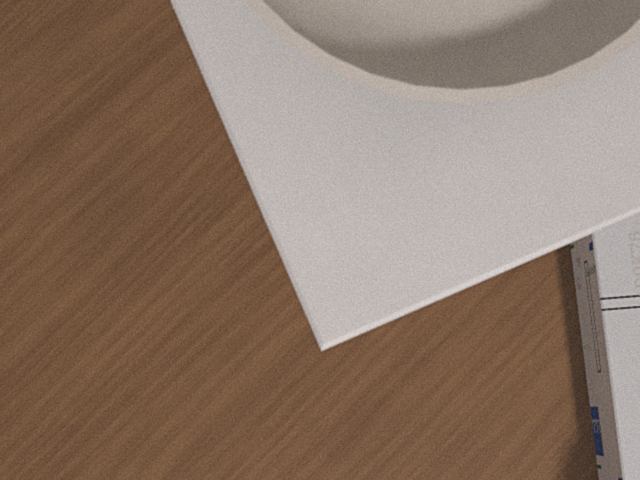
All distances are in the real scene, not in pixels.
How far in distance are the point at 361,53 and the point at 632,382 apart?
261 mm

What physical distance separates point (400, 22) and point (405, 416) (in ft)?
0.875

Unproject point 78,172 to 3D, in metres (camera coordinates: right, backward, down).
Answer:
(-0.115, -0.482, -0.032)

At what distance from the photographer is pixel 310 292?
228mm

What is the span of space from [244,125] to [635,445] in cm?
26.8

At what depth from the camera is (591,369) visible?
45.7 centimetres

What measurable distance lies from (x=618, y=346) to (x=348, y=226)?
24.0cm

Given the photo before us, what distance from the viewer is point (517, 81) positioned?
0.697 feet

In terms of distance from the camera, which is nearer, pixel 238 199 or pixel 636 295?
pixel 636 295

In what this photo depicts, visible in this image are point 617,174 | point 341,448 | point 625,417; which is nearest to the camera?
point 617,174

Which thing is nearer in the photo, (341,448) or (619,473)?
(619,473)

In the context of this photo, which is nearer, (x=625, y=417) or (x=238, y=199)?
(x=625, y=417)

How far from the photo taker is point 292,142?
0.766 feet

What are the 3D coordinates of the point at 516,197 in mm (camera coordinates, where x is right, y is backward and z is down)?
(45, -232, -10)

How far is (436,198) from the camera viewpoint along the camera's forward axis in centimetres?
23.1

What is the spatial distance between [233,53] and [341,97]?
27 mm

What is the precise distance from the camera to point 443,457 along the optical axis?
46.1 cm

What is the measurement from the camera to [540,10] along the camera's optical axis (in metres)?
0.233

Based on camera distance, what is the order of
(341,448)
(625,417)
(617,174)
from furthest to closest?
(341,448) → (625,417) → (617,174)

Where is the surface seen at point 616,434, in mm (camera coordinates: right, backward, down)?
(125, -427, 82)

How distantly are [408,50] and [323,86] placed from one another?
0.022 meters

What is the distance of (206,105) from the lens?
48.8cm

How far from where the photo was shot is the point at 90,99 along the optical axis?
48.8 centimetres
